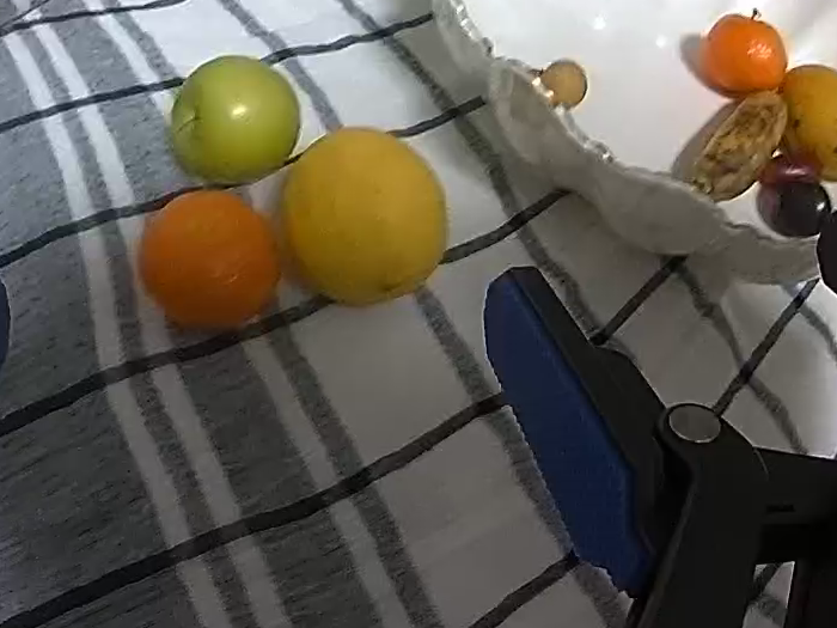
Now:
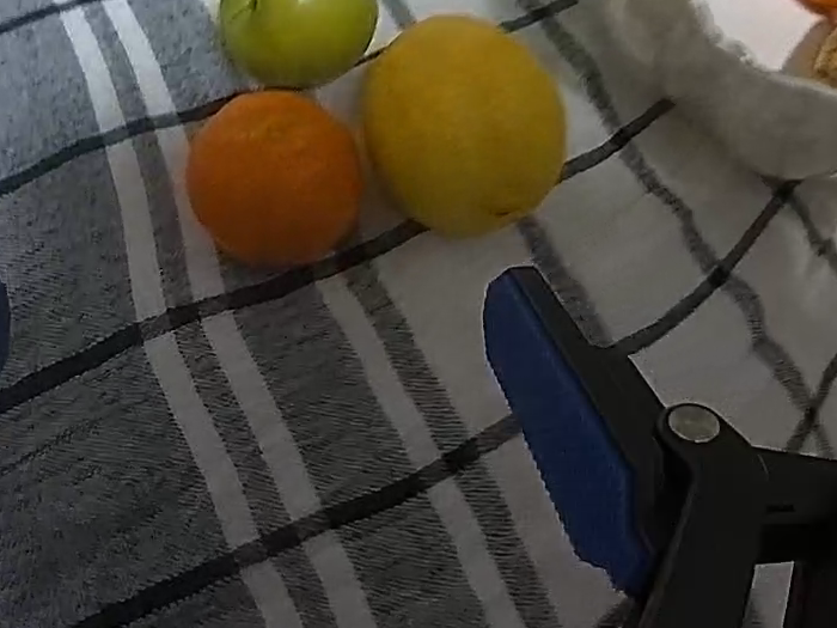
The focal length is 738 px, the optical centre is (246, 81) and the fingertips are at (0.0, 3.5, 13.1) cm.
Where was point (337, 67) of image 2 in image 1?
[265, 169]
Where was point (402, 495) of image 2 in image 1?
[307, 510]
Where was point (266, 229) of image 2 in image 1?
[202, 299]
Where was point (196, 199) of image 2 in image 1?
[148, 275]
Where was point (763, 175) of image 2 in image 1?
[648, 251]
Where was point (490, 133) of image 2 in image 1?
[376, 227]
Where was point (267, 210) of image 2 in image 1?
[203, 284]
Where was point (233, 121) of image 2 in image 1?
[179, 213]
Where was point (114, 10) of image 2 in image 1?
[87, 116]
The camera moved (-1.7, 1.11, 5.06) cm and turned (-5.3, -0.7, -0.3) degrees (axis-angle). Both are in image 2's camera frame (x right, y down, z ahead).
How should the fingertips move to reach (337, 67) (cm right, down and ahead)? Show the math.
In image 1: (265, 169)
Lens distortion: small
Without the rotation = (265, 169) rotated by (5.3, 0.7, 0.3) degrees = (274, 100)
Shift in x = 274 - 337 = -63 px
Pixels from centre = 274 - 246 = 28 px
Depth = (focal length * move right - pixels from centre * move ahead) / shift = (738 * (-1.7) - 28 * 5.06) / (-63) = (-1254.6 - 141.68) / (-63) = -1396.28 / (-63) = 22.2 cm
Right of the camera = (x - centre x) * depth / focal length = (337 - 246) * 22.2 / 738 = 2.7 cm
Down from the camera = (y - centre y) * depth / focal length = (67 - 81) * 22.2 / 738 = -0.4 cm
From the fingertips = (right, down, depth) - fingertips = (2.7, -0.4, 22.2) - (0.0, 3.5, 13.1) = (2.7, -3.9, 9.1) cm
If I closed now, would that point be between the fingertips? no
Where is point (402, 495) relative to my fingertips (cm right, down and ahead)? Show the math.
In image 1: (307, 510)
Lens distortion: too large to triangulate
Depth ≈ 15.2 cm
Right of the camera ≈ 3.7 cm
Down from the camera ≈ 9.8 cm
From the fingertips = (right, down, depth) - fingertips = (3.7, 9.8, 15.2) - (0.0, 3.5, 13.1) = (3.7, 6.3, 2.1) cm
If I closed now, would that point be between the fingertips? no
